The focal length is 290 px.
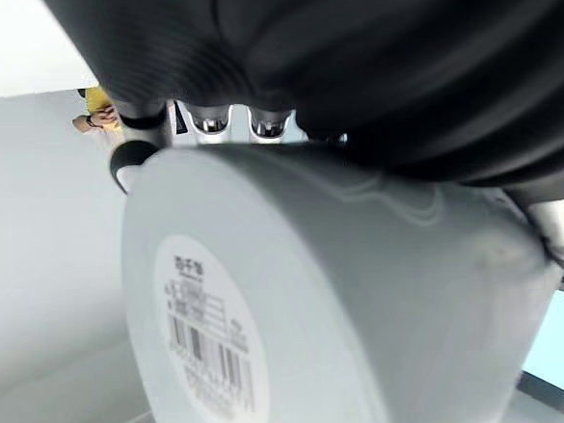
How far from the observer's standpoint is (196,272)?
6.7cm

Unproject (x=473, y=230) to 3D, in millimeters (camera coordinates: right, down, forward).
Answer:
(42, 4, 62)

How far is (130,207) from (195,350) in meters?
0.044

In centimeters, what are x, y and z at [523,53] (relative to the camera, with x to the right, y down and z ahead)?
(3.8, -2.5, 4.5)

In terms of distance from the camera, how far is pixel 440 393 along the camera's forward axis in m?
0.048

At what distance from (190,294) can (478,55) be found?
0.239ft

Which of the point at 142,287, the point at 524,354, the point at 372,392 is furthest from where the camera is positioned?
the point at 142,287

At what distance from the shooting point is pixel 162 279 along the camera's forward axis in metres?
0.079

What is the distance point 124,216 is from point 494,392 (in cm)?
10.3

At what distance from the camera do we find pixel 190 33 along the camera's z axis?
2.19 inches

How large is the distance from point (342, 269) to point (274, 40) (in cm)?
4.1

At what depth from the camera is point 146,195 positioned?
0.077 m

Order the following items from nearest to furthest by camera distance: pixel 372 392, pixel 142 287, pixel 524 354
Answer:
pixel 372 392 < pixel 524 354 < pixel 142 287

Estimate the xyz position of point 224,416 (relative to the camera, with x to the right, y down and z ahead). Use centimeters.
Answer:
(-1.4, 4.9, 6.8)

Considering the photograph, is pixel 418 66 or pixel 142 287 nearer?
pixel 418 66

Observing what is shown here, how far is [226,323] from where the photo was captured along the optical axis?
0.061 meters

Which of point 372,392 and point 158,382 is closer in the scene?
point 372,392

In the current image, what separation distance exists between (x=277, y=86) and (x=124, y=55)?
0.033 metres

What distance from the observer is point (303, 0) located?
44mm

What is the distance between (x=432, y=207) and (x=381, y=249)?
1.9 centimetres

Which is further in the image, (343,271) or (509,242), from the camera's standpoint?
(509,242)

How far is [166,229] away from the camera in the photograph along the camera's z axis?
2.88 inches

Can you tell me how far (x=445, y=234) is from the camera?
0.059 meters
